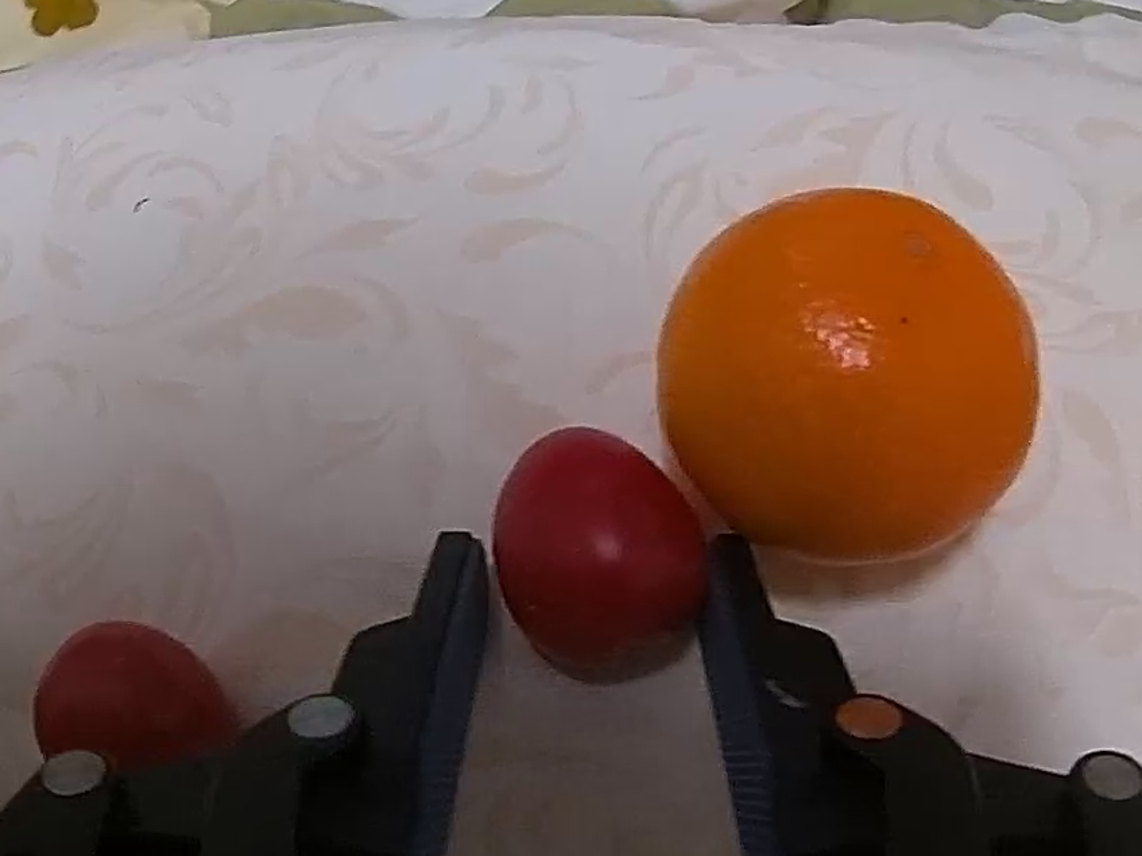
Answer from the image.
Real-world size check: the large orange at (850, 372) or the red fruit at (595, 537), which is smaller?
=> the red fruit
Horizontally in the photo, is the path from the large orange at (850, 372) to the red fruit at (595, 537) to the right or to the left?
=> left
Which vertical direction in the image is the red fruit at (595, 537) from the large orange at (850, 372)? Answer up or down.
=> down
